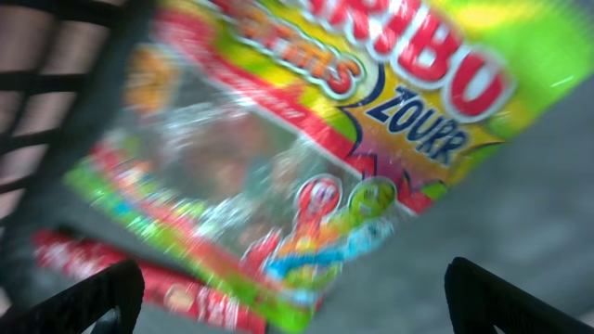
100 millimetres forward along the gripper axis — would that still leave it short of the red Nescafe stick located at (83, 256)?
nope
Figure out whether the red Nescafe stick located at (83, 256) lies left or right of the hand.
left
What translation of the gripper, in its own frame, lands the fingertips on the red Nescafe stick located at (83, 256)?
135 millimetres to the left, 62 millimetres down, 74 millimetres forward
